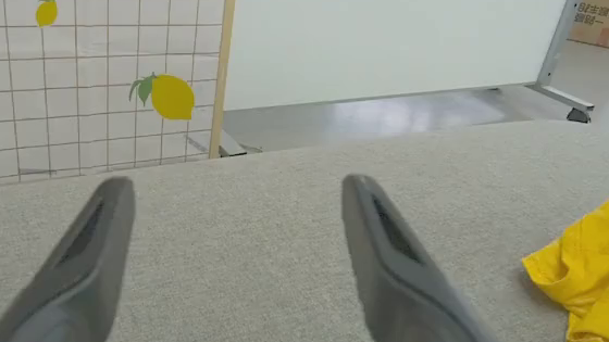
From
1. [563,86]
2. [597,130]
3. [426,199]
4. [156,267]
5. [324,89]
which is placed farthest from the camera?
[563,86]

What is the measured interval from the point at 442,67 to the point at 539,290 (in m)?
1.217

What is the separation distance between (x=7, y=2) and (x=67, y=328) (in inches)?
30.29

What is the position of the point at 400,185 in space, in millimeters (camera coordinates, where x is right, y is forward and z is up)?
(73, 433, -10)

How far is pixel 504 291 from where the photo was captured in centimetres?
33.1

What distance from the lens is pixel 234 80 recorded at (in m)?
1.151

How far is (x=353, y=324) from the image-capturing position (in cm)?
28.1

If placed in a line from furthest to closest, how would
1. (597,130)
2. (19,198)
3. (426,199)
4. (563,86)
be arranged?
(563,86) > (597,130) > (426,199) > (19,198)

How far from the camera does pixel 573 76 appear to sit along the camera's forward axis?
2120mm

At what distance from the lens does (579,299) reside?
32.9cm

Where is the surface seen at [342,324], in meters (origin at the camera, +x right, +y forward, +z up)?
(0.018, 0.279, -0.078)

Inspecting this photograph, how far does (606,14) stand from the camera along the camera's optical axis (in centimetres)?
255.0

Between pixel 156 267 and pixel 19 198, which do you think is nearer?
pixel 156 267

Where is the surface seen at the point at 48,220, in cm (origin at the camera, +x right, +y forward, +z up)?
(-16.0, 31.3, -3.2)

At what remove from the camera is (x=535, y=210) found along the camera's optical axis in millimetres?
430

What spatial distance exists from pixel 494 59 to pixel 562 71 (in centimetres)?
74.5

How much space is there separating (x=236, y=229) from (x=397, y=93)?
1.171 metres

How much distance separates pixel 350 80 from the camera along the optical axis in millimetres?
1334

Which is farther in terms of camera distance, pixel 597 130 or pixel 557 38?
pixel 557 38

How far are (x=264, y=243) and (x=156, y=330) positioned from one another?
9.7 centimetres

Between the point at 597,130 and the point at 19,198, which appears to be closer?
the point at 19,198

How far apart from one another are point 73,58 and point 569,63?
2.058 metres

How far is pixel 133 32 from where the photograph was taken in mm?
809
